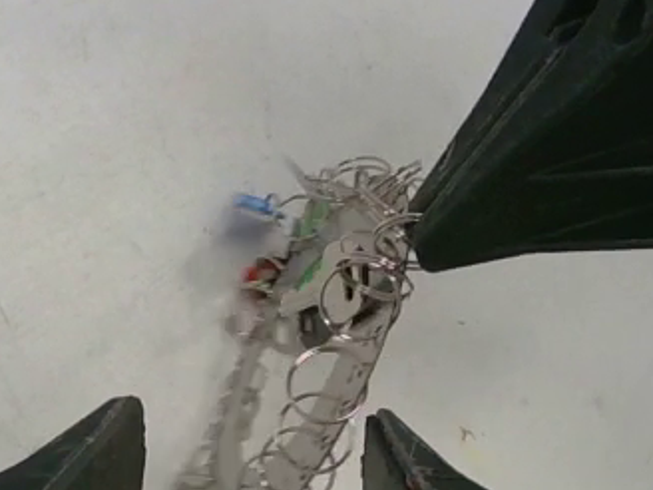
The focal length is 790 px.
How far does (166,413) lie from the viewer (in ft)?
1.076

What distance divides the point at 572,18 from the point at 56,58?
0.914ft

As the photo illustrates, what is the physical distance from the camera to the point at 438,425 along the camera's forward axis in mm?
390

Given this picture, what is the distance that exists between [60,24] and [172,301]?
15.3 cm

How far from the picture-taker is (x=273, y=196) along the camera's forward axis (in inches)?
15.94

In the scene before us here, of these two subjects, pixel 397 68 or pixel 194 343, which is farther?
pixel 397 68

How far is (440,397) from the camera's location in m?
0.397

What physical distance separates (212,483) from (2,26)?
0.237 m

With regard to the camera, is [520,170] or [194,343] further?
[194,343]

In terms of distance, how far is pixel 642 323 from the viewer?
1.615 feet

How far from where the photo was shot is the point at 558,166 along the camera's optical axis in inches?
7.22

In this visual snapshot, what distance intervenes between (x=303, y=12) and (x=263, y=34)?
0.035 metres

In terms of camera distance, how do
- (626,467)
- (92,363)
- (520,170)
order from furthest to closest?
1. (626,467)
2. (92,363)
3. (520,170)

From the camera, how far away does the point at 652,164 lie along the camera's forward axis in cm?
17.9

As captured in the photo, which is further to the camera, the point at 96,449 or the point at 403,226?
the point at 403,226

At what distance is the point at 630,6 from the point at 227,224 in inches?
9.98

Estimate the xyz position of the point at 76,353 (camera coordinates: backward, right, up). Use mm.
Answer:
(-322, -106, -46)

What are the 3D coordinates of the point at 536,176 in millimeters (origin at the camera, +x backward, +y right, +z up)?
(-186, 48, 15)

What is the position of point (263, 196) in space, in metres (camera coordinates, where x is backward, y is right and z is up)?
(-0.402, -0.032, 0.024)

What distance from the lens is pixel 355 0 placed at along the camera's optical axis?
49.9 centimetres

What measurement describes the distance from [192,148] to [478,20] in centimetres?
24.7

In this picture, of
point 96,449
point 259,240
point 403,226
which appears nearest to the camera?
point 96,449

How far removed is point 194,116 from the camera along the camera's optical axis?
40.4 cm
